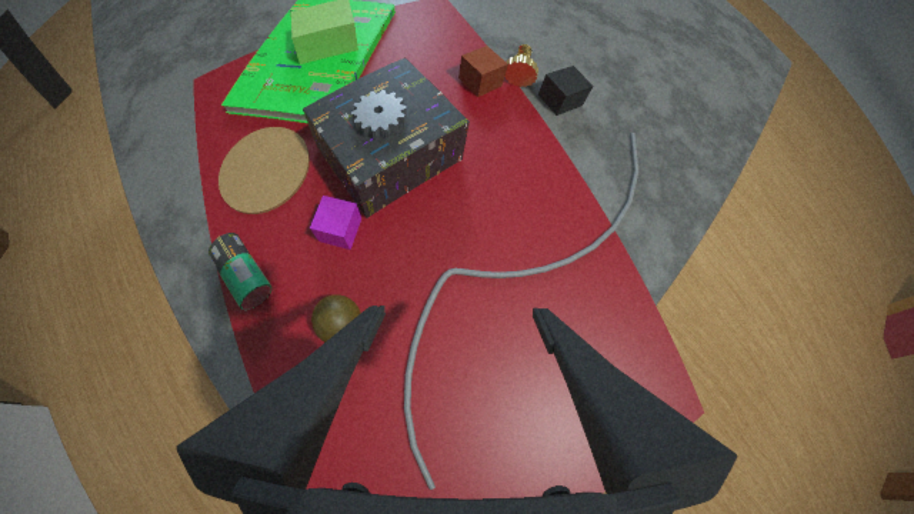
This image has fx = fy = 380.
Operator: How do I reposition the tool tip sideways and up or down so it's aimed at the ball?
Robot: Left: 9.1 cm; down: 4.3 cm.
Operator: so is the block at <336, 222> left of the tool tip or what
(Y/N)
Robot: Y.
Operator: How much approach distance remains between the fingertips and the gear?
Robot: Approximately 14.7 cm.
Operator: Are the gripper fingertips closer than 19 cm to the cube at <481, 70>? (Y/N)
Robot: N.
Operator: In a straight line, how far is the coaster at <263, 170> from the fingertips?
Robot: Approximately 27.7 cm.
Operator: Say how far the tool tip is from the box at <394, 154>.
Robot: Approximately 16.5 cm.
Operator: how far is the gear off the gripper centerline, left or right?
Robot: Left: 6.4 cm.
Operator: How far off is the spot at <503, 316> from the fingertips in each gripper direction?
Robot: Right: 3.7 cm; down: 6.3 cm; forward: 13.8 cm.
